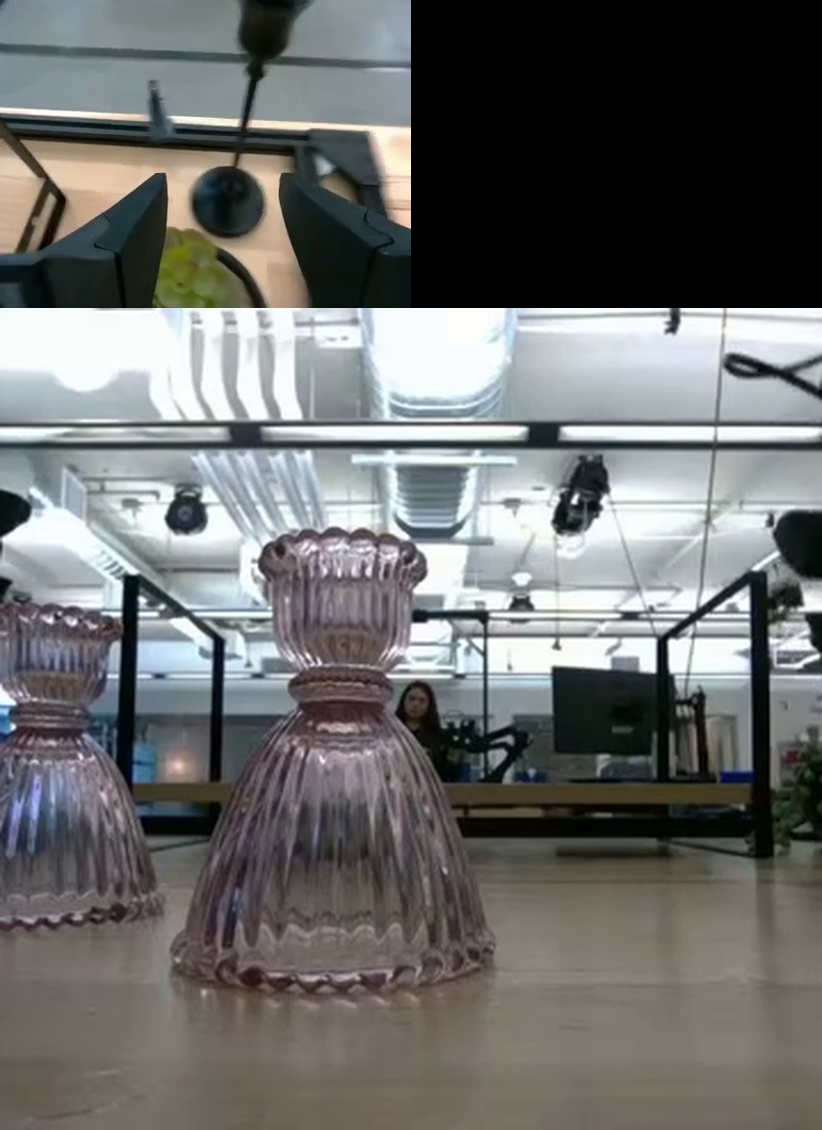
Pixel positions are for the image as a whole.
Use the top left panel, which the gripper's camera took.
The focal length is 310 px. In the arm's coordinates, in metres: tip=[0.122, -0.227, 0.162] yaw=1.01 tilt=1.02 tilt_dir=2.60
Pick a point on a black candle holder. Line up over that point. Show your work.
Black candle holder: at (230, 196)
Going straight down, the gripper lands at: (224, 269)
Offset right in the picture ≈ 0.010 m
Offset up in the picture ≈ 0.076 m
Picture right, in the arm's axes = (cos(yaw), sin(yaw)) = (cos(1.01), sin(1.01)) = (0.532, 0.847)
Picture up, in the arm's axes = (-sin(yaw), cos(yaw)) = (-0.847, 0.532)
Move = offset right × picture right + offset up × picture up = 0.010 × (0.532, 0.847) + 0.076 × (-0.847, 0.532) = (-0.059, 0.049) m
Target = tip + move = (0.122, -0.227) + (-0.059, 0.049) = (0.063, -0.178) m
Distance to move = √((-0.059)² + 0.049²) = 0.077 m
Lined up to begin with (within 0.02 m)? 0.077 ≥ 0.02, so no
